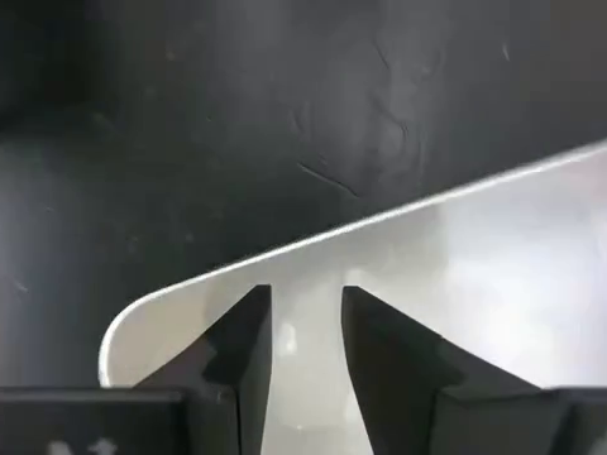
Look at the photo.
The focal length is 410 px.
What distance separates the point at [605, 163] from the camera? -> About 7.1 inches
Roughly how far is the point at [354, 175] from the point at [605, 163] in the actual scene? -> About 4.1 inches
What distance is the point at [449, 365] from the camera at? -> About 2.6 inches
